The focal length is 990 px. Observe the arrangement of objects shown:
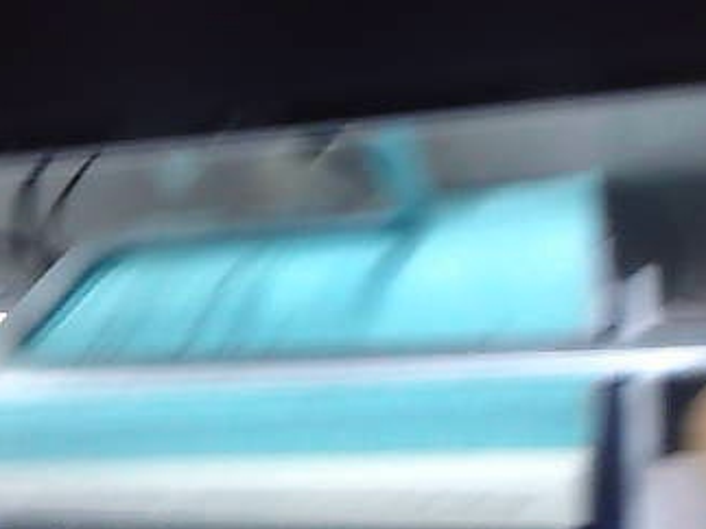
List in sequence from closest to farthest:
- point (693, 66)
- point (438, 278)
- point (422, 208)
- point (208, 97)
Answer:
1. point (693, 66)
2. point (208, 97)
3. point (438, 278)
4. point (422, 208)

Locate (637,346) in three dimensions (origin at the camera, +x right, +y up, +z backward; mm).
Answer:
(107, -31, -369)

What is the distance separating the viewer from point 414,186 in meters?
0.483

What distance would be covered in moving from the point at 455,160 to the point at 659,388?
0.171 m

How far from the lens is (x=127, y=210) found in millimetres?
584

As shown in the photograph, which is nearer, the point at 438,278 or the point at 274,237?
the point at 438,278

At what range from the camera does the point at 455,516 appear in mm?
367

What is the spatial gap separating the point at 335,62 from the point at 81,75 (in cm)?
10.4

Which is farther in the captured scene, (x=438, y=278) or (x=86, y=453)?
(x=438, y=278)

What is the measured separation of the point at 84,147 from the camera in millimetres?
419

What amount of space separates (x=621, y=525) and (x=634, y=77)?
0.537 feet

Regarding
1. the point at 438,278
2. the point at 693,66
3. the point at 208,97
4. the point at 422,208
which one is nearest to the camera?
the point at 693,66

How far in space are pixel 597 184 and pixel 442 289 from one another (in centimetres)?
16.7

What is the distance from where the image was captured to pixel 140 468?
0.398 metres

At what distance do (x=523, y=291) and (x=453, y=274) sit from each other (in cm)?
3.8

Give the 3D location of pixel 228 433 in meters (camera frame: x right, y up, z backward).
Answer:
(-0.048, -0.066, -0.386)

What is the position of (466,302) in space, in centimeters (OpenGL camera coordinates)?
(4.9, -1.6, -42.3)

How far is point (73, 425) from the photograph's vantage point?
0.400 m

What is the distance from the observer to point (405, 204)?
1.614 ft

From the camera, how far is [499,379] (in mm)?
361

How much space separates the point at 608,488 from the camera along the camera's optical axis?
377 mm

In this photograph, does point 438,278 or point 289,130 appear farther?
point 438,278

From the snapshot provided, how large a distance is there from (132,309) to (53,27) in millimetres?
142
